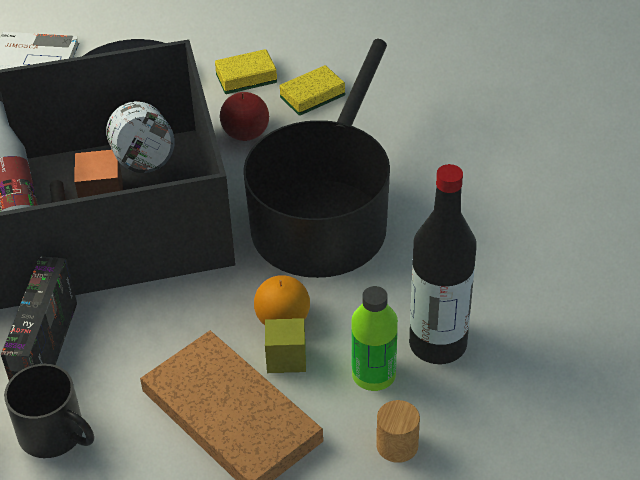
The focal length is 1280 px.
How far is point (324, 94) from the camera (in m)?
1.999
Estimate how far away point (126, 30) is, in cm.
216.1
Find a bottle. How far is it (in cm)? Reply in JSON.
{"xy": [442, 275], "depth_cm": 152.8}
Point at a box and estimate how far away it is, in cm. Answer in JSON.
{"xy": [41, 317], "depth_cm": 159.9}
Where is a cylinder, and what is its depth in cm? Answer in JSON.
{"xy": [398, 431], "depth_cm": 150.7}
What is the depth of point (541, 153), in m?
1.925
